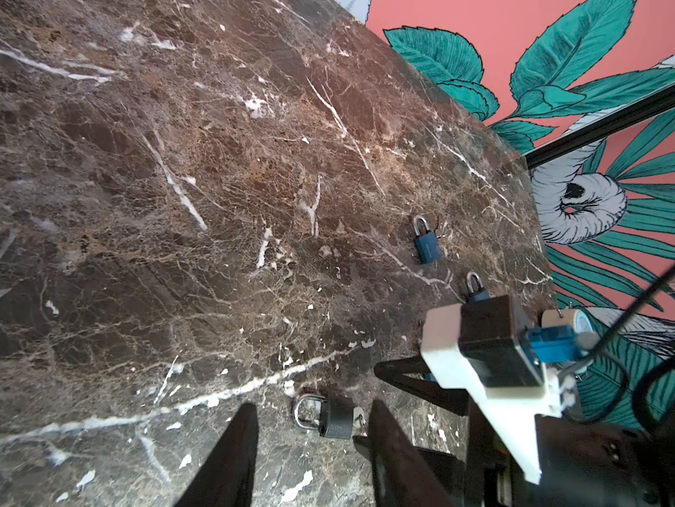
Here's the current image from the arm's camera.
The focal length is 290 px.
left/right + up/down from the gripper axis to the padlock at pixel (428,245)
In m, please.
Go 0.164 meters right and 0.081 meters down.
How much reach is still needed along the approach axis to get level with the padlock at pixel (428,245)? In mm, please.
The padlock at pixel (428,245) is 286 millimeters ahead.
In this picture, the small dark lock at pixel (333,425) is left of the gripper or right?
Right, no doubt.
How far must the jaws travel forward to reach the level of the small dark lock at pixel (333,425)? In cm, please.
9.8 centimeters forward.
